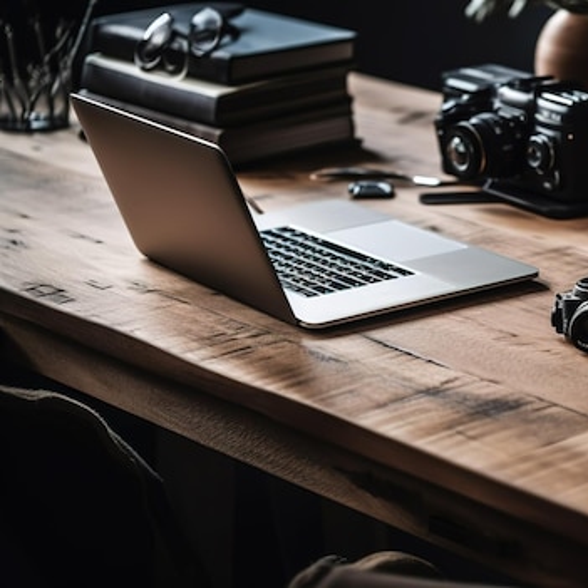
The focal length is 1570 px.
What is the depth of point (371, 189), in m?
2.111
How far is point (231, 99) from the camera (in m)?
2.307
